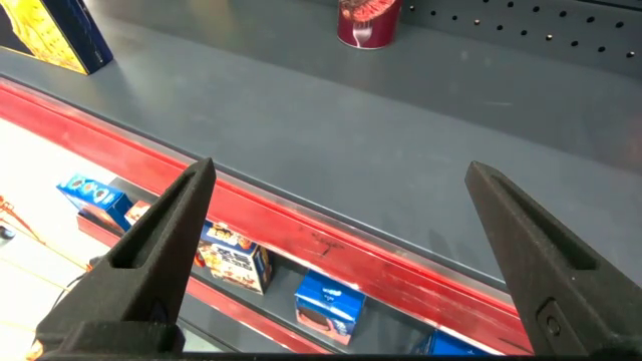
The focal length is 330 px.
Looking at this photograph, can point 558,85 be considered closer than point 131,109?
No

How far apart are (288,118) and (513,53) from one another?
29.4 centimetres

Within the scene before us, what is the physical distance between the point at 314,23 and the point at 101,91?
0.859ft

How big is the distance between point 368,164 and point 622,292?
0.219m

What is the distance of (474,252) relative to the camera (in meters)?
0.241

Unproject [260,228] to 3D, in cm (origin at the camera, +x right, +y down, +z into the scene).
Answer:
(-5.0, 4.2, 28.4)

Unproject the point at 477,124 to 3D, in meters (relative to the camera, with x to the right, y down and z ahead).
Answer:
(0.159, -0.055, 0.323)

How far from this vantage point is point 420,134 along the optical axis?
0.311 metres

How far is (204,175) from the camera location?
11.2 cm

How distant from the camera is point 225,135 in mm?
294

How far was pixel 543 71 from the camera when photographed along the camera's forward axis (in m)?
0.389

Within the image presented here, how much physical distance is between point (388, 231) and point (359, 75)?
0.628ft

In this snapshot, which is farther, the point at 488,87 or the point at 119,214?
the point at 119,214

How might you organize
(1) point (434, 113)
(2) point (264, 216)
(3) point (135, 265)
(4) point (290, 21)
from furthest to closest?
(4) point (290, 21), (1) point (434, 113), (2) point (264, 216), (3) point (135, 265)

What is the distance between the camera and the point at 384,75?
1.191ft

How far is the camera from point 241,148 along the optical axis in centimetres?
28.5

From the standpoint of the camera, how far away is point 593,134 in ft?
1.068

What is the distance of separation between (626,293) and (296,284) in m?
0.573

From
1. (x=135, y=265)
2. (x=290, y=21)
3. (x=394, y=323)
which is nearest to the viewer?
(x=135, y=265)

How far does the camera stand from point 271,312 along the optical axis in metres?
0.574

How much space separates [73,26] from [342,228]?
318mm

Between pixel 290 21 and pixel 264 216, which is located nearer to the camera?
pixel 264 216

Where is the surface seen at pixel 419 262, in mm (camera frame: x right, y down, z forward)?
(74, 60, 237)
